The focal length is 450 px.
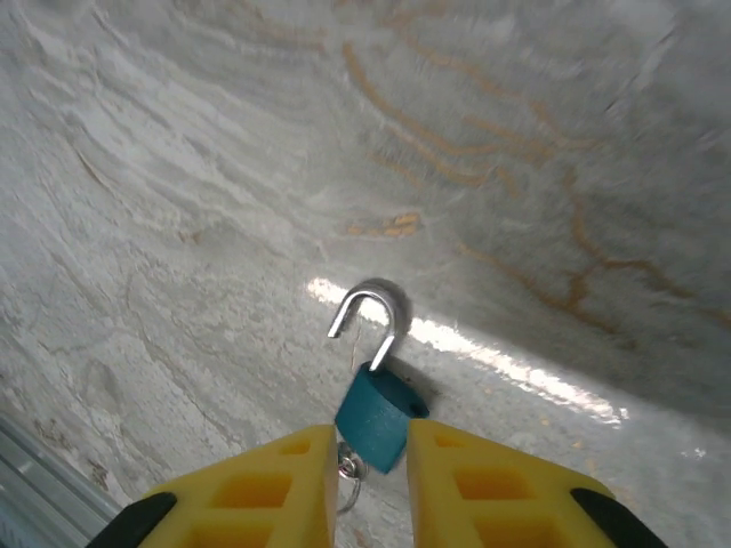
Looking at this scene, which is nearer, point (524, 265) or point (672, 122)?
point (672, 122)

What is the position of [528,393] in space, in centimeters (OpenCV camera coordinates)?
(4.3, 3.1, 11.8)

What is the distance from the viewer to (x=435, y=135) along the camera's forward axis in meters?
0.114

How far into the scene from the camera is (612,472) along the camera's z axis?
0.366 ft

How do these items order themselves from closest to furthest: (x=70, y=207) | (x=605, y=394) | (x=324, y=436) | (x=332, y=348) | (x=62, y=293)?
(x=324, y=436) < (x=605, y=394) < (x=332, y=348) < (x=70, y=207) < (x=62, y=293)

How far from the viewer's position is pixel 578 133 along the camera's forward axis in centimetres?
9.8

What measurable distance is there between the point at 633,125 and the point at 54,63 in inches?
8.28

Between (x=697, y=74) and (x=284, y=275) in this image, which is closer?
(x=697, y=74)

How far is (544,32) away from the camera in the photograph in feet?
0.318

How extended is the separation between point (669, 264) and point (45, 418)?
1.041 ft

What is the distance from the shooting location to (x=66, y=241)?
20.6 cm

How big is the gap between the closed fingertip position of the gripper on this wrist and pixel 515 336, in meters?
0.048

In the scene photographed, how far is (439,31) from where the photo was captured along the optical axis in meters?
0.107

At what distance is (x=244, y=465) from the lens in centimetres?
7.3

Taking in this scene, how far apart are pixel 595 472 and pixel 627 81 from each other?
0.094 m

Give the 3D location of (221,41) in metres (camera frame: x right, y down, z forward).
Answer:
(-0.046, -0.073, 0.138)

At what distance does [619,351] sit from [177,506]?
9.7 centimetres

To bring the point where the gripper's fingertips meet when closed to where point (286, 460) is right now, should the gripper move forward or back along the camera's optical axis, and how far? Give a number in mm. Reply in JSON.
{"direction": "back", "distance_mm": 19}

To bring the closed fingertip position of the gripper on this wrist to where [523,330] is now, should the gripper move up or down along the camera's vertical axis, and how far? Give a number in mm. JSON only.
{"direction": "up", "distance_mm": 21}

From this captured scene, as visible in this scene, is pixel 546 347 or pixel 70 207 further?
pixel 70 207

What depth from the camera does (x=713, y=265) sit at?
3.63 inches

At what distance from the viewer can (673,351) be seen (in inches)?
3.91

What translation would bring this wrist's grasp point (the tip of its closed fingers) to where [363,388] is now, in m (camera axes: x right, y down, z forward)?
(-0.002, -0.002, 0.037)

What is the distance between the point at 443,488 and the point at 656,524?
0.081 metres

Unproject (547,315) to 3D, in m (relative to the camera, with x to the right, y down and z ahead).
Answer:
(0.045, 0.010, 0.111)

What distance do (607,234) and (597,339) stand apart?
25 mm

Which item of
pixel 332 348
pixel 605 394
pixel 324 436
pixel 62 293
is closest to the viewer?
pixel 324 436
